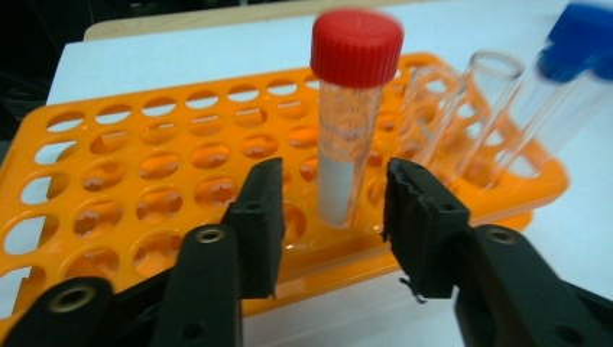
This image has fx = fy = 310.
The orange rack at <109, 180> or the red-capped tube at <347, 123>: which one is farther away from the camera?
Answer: the orange rack
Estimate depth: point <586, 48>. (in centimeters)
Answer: 9 cm
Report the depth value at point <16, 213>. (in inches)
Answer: 5 in
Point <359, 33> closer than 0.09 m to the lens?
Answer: yes
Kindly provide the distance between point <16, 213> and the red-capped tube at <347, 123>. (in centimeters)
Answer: 13 cm
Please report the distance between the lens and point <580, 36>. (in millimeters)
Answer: 88 mm
